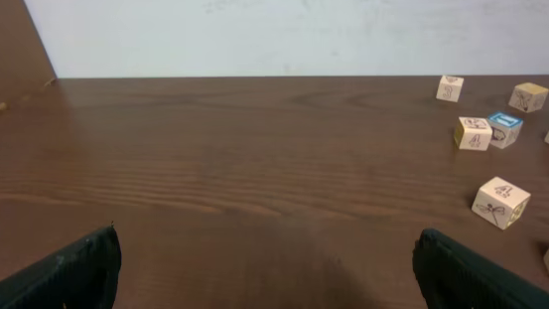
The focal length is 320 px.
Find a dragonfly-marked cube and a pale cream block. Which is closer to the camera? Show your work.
Dragonfly-marked cube: pixel (501, 199), depth ≈ 28.1 cm
Pale cream block: pixel (451, 83), depth ≈ 48.0 cm
Depths: 28.1 < 48.0
Closer: dragonfly-marked cube
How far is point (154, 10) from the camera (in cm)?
57.8
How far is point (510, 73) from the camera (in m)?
0.559
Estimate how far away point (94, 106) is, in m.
0.558
